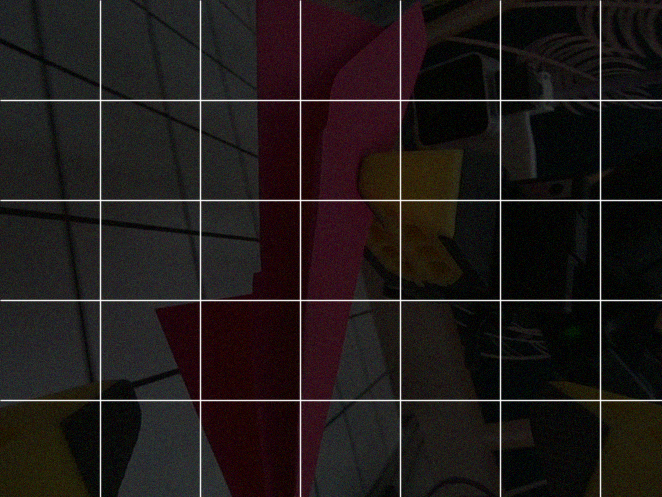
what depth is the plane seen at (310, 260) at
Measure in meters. 0.124 m
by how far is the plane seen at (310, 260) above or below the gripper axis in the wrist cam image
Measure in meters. up 0.015 m
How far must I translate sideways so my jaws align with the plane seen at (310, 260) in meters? left 0.007 m
